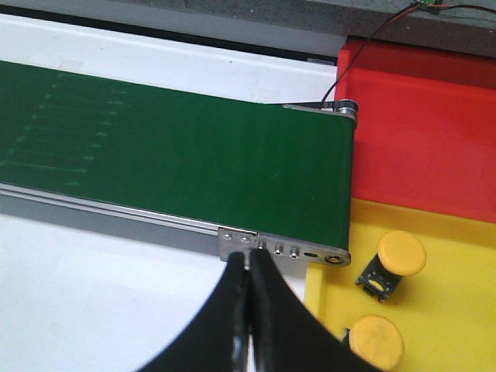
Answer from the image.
**In order to align with the red tray seen at (424, 155), should the arm translate left or right? Use a full sentence.**
Relative to the end effector, the red tray seen at (424, 155) falls on the right.

**Depth estimate for the yellow button seen at (400, 251), please. (Unit: centimeters) Use a full sentence.**
The z-distance from the camera to the yellow button seen at (400, 251) is 30.8 centimeters.

**Estimate how far the yellow button seen at (400, 251) sits to the left or right of the gripper tips. (Unit: centimeters) Use a full sentence.**
The left/right gap between the gripper fingers and the yellow button seen at (400, 251) measures 12.0 centimeters right.

**Distance from the jaw tips to the yellow tray seen at (442, 308) along the approach axis? (Unit: centimeters) Use a full sentence.**
The along-axis distance from the fingertips to the yellow tray seen at (442, 308) works out to 19.7 centimeters.

**How far from the camera would you say the red tray seen at (424, 155) is? (Unit: centimeters) Use a full sentence.**
The red tray seen at (424, 155) appears at a camera distance of 46.1 centimeters.

